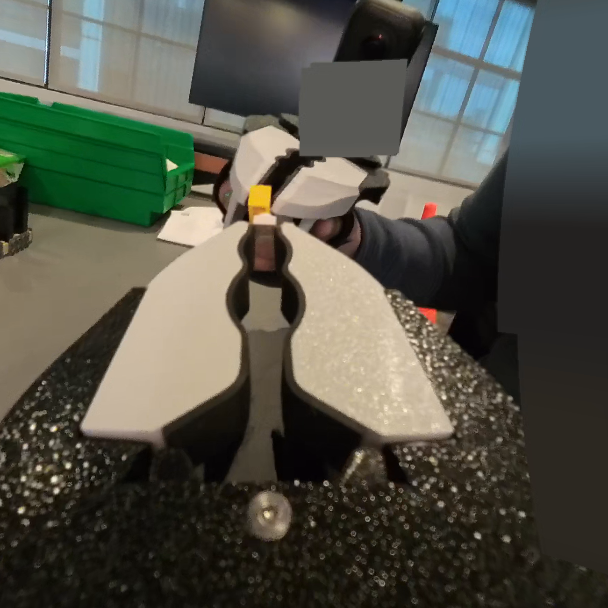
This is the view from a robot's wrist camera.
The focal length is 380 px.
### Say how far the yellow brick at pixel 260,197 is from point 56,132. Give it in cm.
44.6 centimeters

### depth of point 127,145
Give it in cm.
43.8 centimeters

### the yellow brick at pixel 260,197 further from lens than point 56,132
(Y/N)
N

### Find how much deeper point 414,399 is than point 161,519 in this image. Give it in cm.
2.3 centimeters

